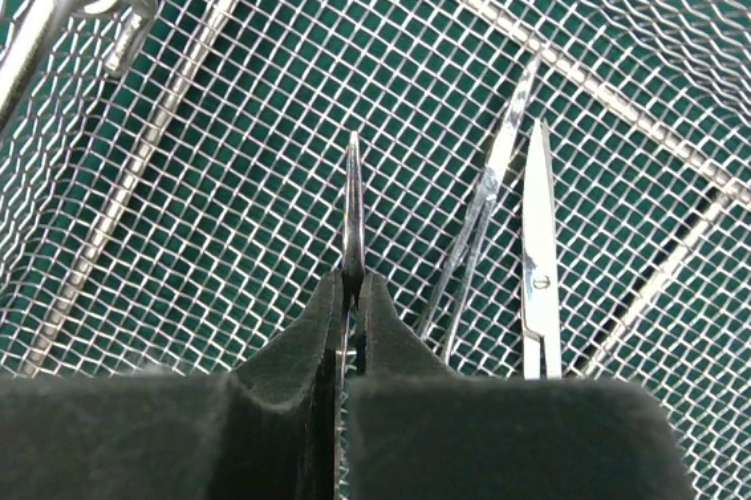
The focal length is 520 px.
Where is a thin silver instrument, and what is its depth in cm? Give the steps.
Position in the image: (542, 325)
Edges: (535, 122), (541, 350)
Size in pixels = √((541 - 535)² + (350 - 122)²) = 228 px
True size ≈ 7.1 cm
Distance = focal length · true size / size in pixels = 520 · 7.1 / 228 = 16.2 cm
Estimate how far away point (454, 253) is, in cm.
15.3
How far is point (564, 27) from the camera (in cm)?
14.2
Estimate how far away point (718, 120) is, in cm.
14.9
